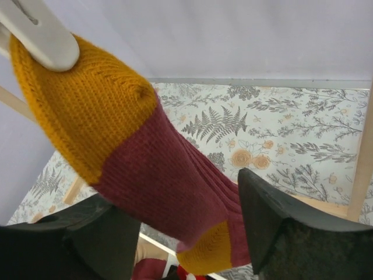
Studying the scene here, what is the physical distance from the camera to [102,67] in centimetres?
8.4

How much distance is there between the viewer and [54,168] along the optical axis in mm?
752

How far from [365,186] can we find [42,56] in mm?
262

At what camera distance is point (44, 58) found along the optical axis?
0.073 meters

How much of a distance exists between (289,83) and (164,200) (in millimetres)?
506

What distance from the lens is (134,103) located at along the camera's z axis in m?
0.087

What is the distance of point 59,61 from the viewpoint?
0.247ft

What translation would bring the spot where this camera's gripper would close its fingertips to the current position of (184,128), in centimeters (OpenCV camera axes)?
(-0.8, -4.7, 44.8)

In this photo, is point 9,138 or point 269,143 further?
point 9,138

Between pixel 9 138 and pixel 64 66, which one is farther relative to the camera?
pixel 9 138

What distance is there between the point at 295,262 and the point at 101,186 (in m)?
0.062

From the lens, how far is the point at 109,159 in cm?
8.4

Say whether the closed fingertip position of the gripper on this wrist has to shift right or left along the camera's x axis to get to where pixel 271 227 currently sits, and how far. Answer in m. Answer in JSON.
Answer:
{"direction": "right", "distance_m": 0.025}

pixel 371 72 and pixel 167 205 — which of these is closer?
pixel 167 205

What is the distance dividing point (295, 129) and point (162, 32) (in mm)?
369

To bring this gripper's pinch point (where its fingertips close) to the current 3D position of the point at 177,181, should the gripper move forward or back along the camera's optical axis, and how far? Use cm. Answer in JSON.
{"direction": "back", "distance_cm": 4.5}

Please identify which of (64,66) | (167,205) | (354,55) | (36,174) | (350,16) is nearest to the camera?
(64,66)

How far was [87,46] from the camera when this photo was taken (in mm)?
84

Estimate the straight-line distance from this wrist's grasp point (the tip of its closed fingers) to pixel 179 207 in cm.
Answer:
4.2

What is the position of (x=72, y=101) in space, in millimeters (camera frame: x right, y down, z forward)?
(-35, -12, 77)

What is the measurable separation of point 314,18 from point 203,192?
1.390ft

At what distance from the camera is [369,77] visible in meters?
0.453

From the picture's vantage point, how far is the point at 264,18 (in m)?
0.451

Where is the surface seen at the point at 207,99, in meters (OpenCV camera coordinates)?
(0.050, -0.097, 0.612)

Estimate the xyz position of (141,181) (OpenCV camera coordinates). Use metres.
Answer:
(-0.016, 0.015, 0.092)

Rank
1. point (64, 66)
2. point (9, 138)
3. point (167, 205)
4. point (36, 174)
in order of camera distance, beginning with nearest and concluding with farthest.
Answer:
point (64, 66) < point (167, 205) < point (9, 138) < point (36, 174)
